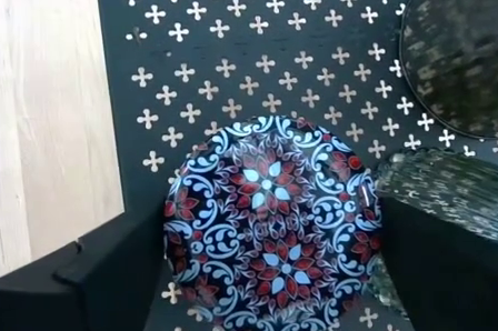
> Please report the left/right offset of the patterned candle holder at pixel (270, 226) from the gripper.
0.3cm left
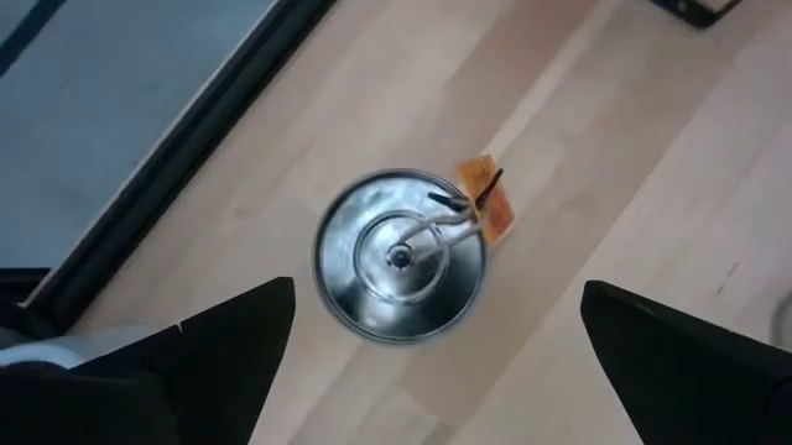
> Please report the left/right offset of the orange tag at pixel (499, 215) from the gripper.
3.3cm right
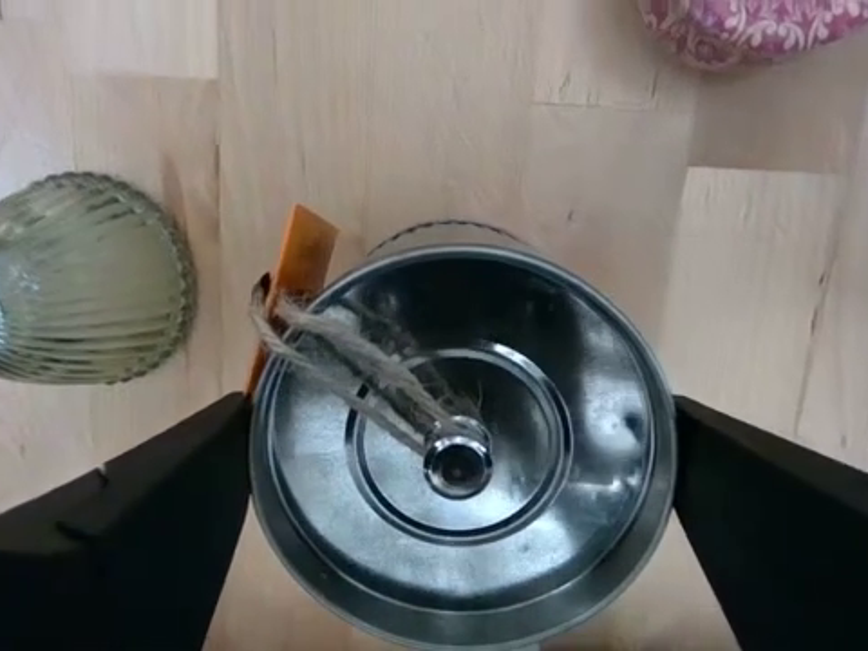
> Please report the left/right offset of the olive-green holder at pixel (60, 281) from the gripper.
10.1cm left
